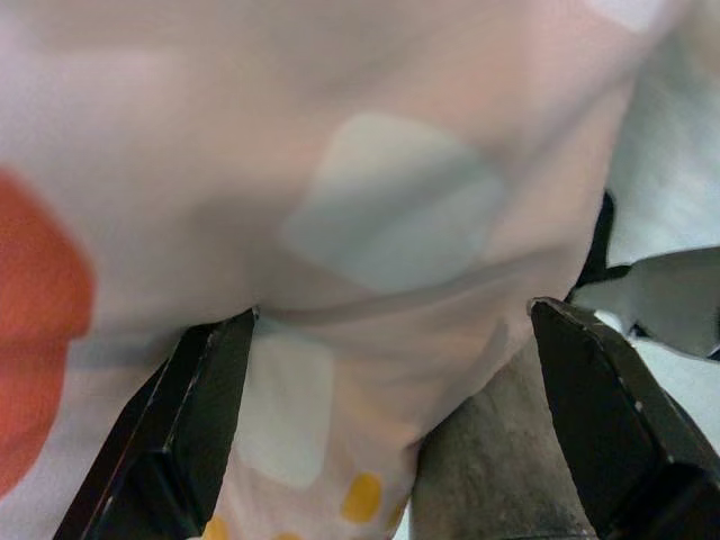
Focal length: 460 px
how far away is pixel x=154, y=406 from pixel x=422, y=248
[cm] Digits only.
5.4
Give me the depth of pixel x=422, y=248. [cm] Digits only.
9.0
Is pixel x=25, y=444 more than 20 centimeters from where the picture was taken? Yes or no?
No.
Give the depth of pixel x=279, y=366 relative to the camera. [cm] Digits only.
11.1
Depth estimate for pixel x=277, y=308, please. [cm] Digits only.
9.5
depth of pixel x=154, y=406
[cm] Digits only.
7.0
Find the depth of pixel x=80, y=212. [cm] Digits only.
6.3
